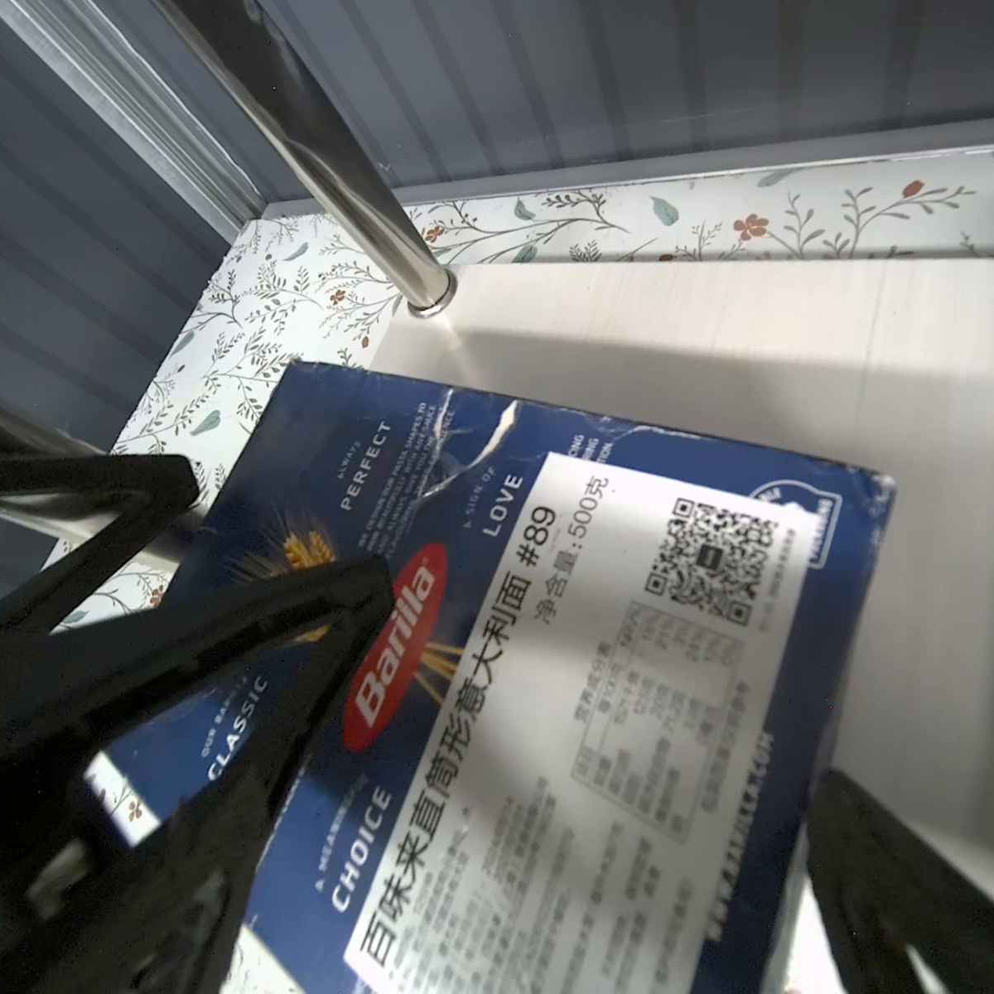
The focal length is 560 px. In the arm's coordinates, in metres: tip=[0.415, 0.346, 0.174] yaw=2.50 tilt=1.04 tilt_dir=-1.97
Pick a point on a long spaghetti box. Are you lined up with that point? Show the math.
Long spaghetti box: pixel (548, 805)
Going straight down, the gripper lands at: (563, 805)
Error right in the picture ~ -0.003 m
Error up in the picture ~ 0.000 m
Picture right, in the arm's axes = (cos(yaw), sin(yaw)) = (cos(2.50), sin(2.50)) = (-0.801, 0.598)
Picture up, in the arm's axes = (-sin(yaw), cos(yaw)) = (-0.598, -0.801)
Move = error right * picture right + error up * picture up = -0.003 * (-0.801, 0.598) + 0.000 * (-0.598, -0.801) = (0.002, -0.002) m
New position = tip + move = (0.415, 0.346) + (0.002, -0.002) = (0.417, 0.344) m
Length of the move = sqrt(0.002**2 + (-0.002)**2) = 0.003 m
Lined up (within 0.02 m)? 0.003 < 0.02, so yes
